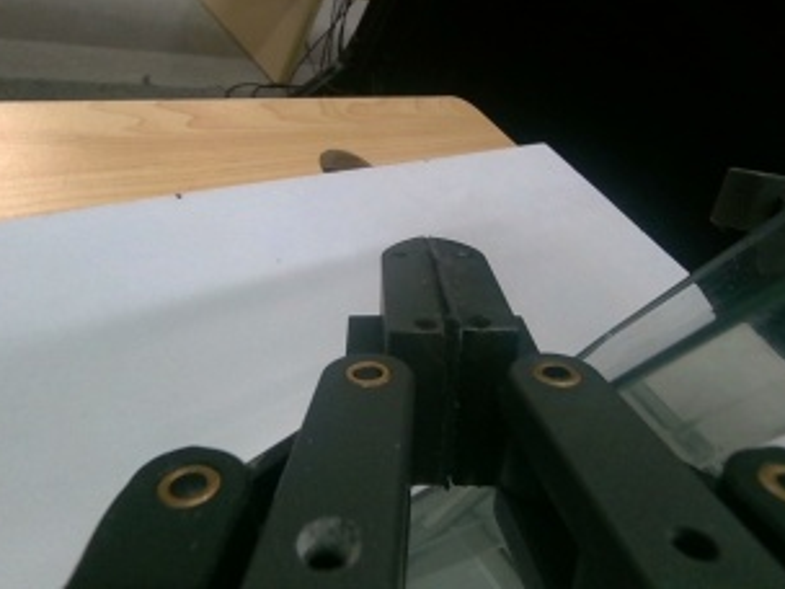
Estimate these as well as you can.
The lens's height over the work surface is 0.189 metres.
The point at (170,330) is 0.015 metres above the work surface.
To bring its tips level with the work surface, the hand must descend 0.123 metres.
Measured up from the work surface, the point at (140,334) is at 0.015 metres.
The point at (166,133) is 0.000 metres above the work surface.
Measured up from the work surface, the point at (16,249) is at 0.018 metres.
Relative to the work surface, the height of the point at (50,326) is 0.016 metres.
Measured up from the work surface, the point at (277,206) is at 0.016 metres.
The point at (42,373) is 0.015 metres above the work surface.
